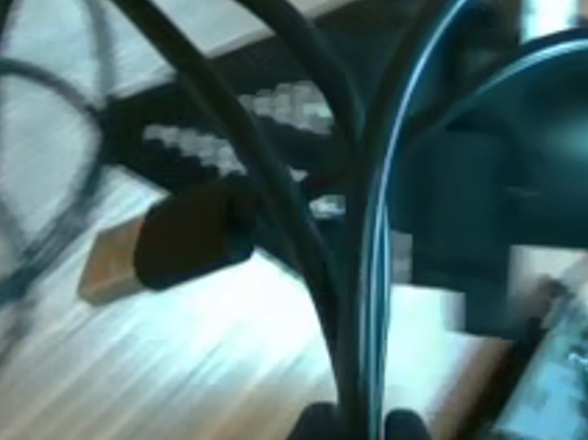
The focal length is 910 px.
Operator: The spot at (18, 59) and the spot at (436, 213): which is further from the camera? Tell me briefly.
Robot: The spot at (18, 59) lies farther out.
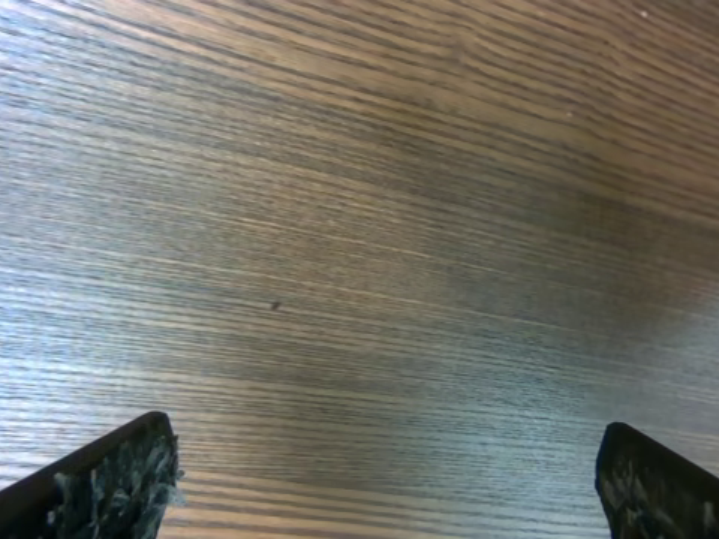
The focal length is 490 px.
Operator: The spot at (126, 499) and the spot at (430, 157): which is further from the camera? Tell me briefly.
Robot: The spot at (430, 157) lies farther out.
